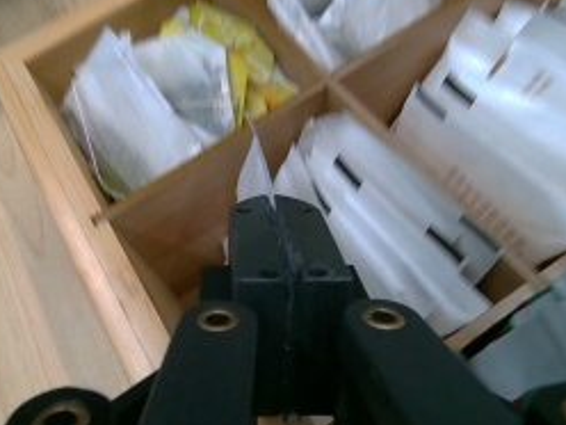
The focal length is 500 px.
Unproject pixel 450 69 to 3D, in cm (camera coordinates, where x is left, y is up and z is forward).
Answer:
(-4.3, 3.7, 13.2)

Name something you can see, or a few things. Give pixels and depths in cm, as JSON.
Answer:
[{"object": "white sachet", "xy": [254, 172], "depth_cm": 13.4}]

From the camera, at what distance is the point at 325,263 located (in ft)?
0.274

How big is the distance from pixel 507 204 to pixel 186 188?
0.250ft

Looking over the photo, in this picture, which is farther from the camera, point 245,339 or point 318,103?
point 318,103

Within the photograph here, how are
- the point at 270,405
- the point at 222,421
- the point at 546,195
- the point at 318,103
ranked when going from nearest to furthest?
the point at 222,421 < the point at 270,405 < the point at 546,195 < the point at 318,103

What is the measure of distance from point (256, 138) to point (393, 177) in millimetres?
36

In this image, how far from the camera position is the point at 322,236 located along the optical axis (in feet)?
0.305

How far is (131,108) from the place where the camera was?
0.141m

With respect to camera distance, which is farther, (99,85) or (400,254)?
(99,85)

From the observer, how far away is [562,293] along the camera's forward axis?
10.3 centimetres

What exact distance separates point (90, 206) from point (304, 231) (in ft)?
0.198

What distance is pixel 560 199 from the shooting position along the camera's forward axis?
0.110m

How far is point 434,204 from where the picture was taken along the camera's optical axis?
11.5 centimetres

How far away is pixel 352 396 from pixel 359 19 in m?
0.124

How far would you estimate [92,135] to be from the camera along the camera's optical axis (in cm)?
15.1

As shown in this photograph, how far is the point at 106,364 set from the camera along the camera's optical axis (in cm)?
17.8

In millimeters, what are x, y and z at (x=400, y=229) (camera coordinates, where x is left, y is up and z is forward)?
(-27, -4, 119)
